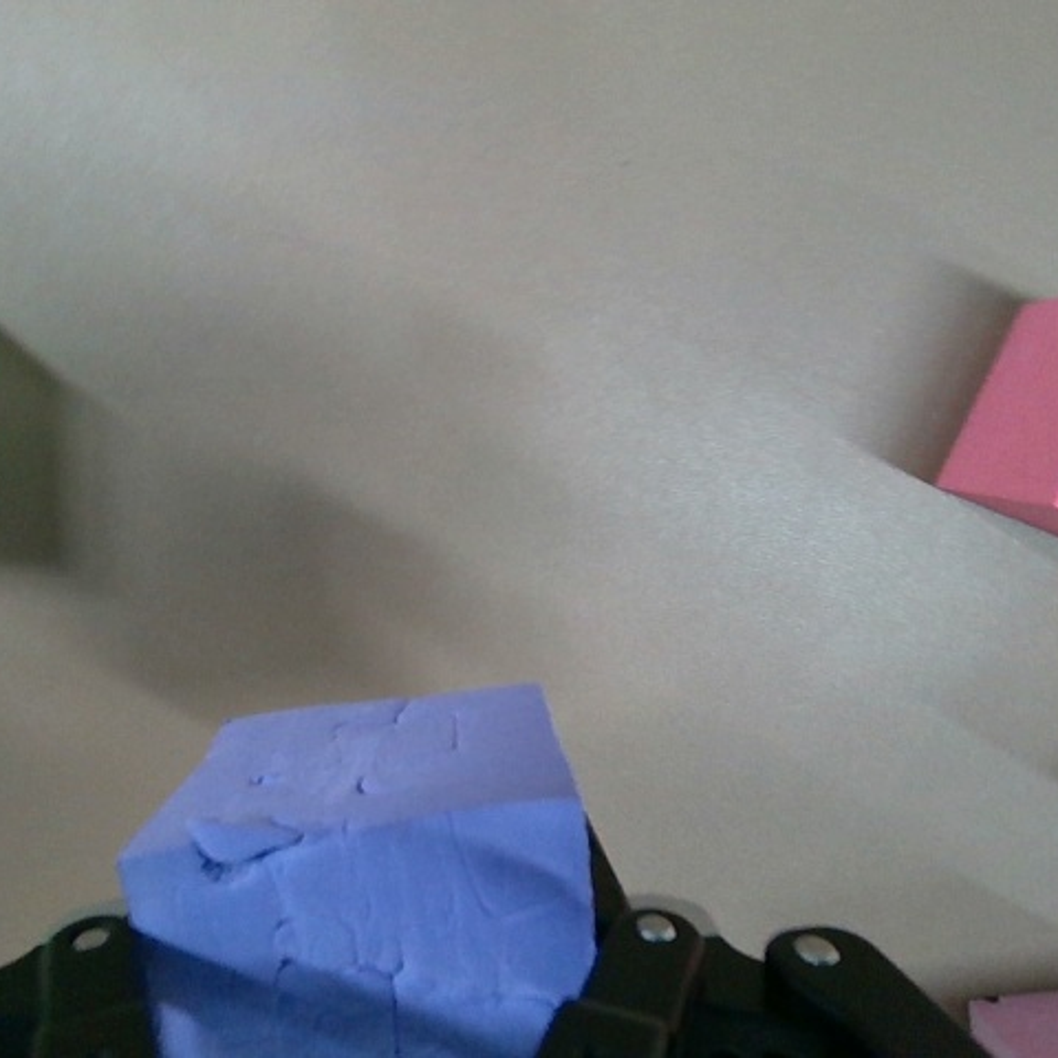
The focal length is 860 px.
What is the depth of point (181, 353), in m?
0.269
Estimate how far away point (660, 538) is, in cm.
27.0
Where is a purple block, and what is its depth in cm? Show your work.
Pixel: (362, 882)
Edges: (131, 912), (587, 864)
Size in pixels = sqrt((587 - 131)^2 + (912 - 864)^2) = 459 px
Real size: about 6.2 cm
Distance from the camera = focal length * real size / size in pixels = 860 * 6.2 / 459 = 11.6 cm
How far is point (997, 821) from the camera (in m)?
0.277
